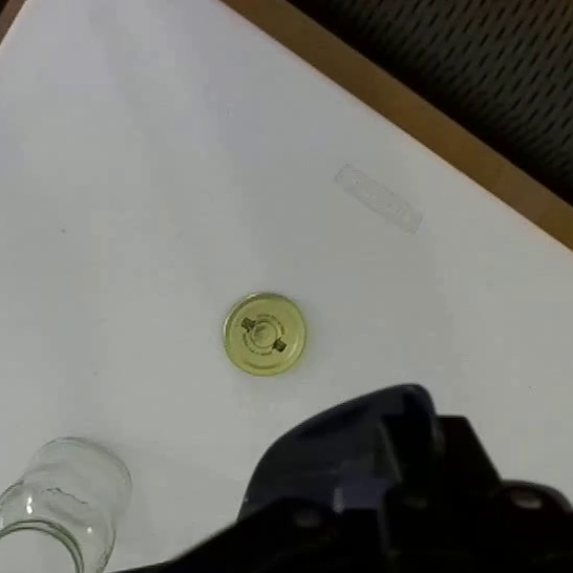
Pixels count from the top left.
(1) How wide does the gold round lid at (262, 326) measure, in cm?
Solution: 6.6
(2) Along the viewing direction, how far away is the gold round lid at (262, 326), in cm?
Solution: 61.8
